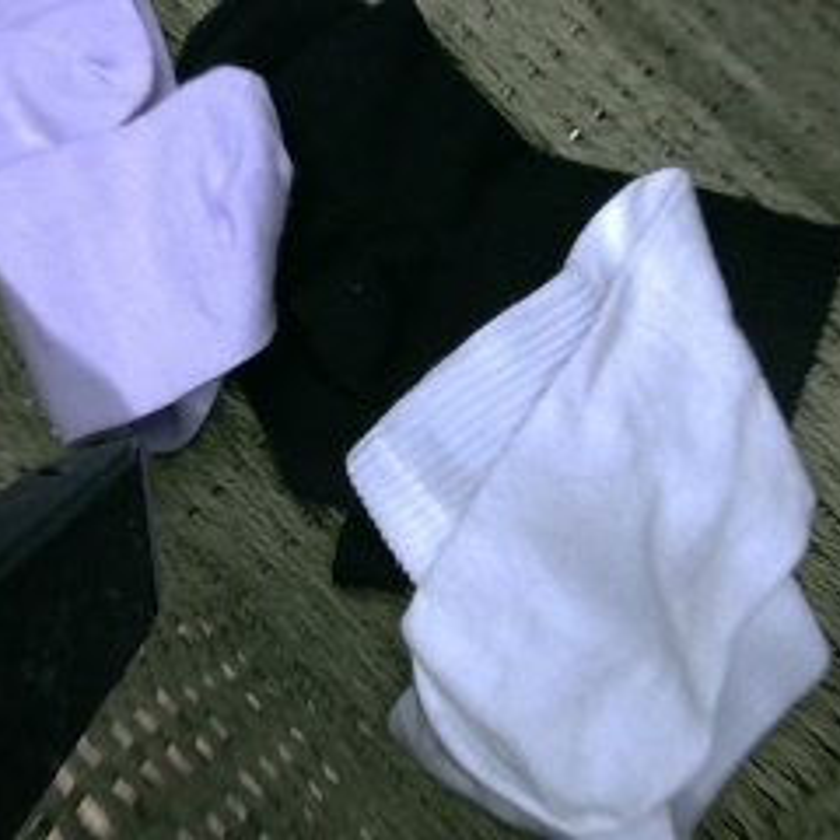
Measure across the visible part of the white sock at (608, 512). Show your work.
Real size ≈ 10.7 cm
Endpoints: (396, 549), (807, 479)
Size in the image = √((807 − 396)² + (549 − 479)²) = 417 px
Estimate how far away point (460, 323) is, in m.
0.217
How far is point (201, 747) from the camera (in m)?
0.169
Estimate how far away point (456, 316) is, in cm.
21.7
